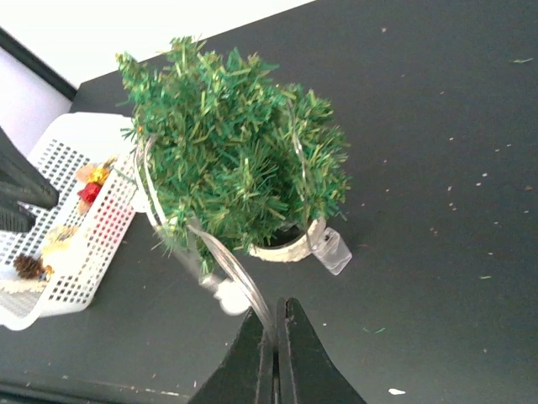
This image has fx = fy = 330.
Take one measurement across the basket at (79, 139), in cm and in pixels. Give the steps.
Real span ≈ 34.7 cm
Edge pixels: (28, 326), (107, 115)
Apparent span = √((107 - 28)² + (326 - 115)²) = 225 px
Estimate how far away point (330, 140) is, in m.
0.264
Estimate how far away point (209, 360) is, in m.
0.420
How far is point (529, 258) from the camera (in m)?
0.330
